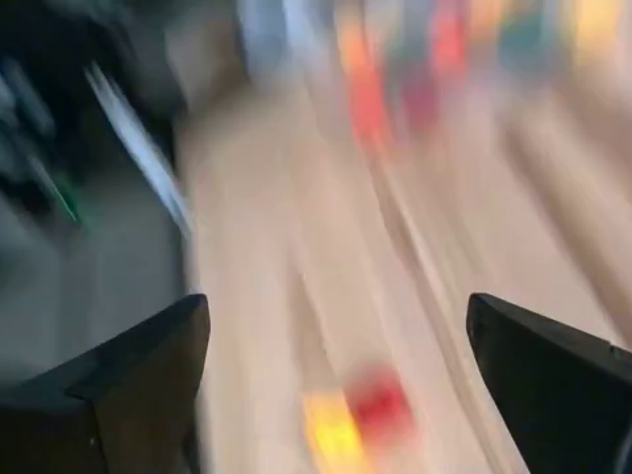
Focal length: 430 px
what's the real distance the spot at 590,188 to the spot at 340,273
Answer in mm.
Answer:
190 mm
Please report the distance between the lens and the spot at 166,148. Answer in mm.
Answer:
553 mm
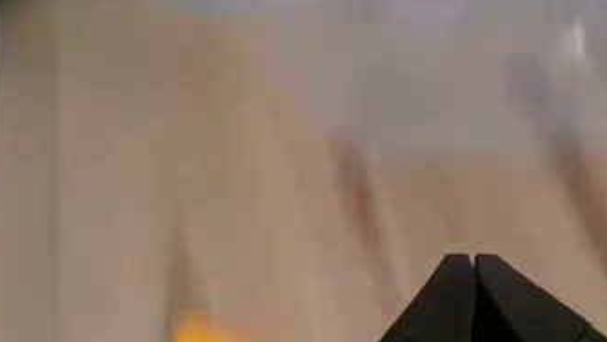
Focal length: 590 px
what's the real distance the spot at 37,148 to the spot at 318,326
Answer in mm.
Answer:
228 mm
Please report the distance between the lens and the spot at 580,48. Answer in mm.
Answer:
292 mm
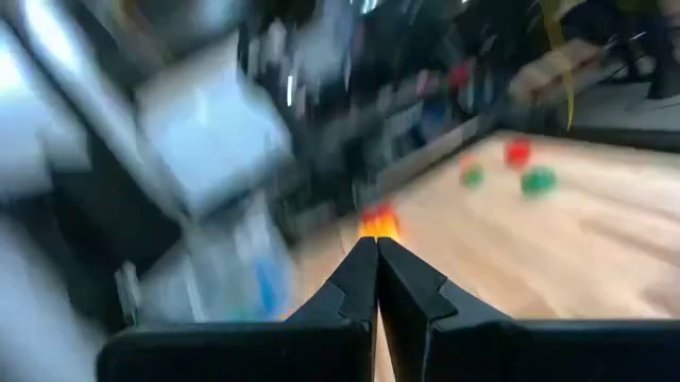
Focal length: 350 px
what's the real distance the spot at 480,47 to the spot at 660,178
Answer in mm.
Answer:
2287 mm
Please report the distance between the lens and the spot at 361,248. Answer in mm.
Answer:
95 mm
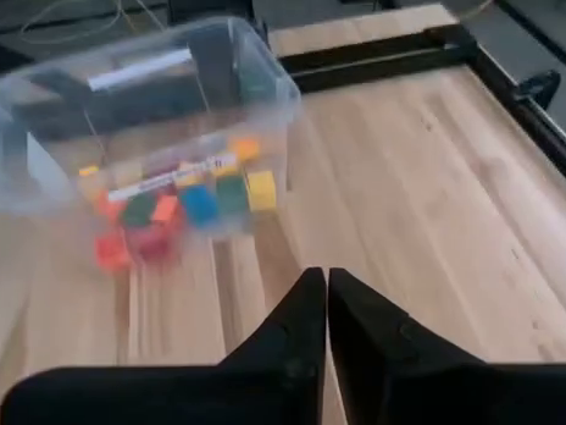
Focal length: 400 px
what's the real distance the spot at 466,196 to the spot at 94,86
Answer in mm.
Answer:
420 mm
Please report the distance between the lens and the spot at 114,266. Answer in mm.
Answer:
414 mm
